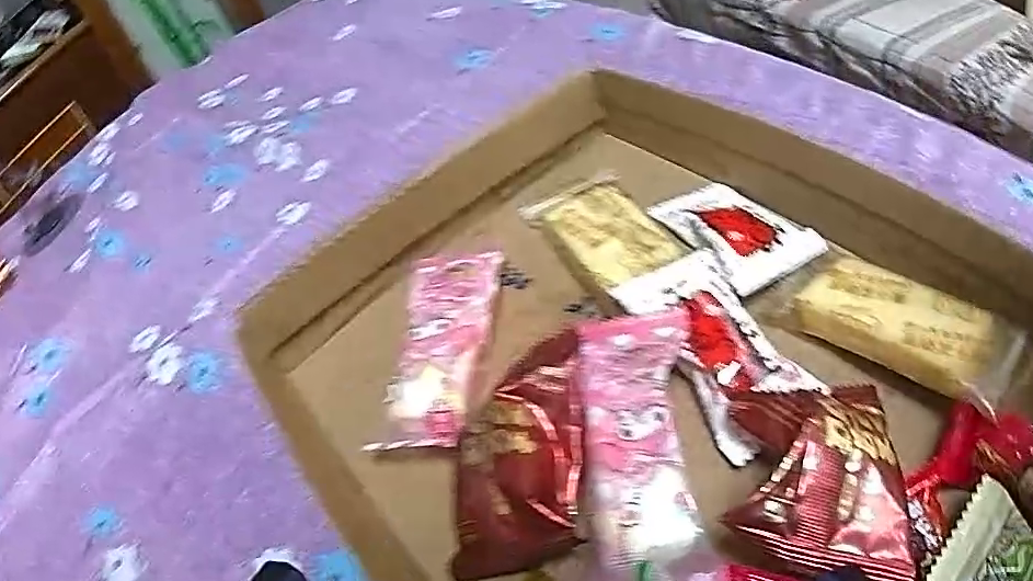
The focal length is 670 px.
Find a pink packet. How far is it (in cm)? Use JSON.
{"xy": [452, 294], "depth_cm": 25.8}
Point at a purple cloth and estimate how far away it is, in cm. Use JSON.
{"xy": [112, 477], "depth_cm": 27.6}
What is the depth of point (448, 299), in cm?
25.7
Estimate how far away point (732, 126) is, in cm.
25.8
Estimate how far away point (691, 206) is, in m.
0.272
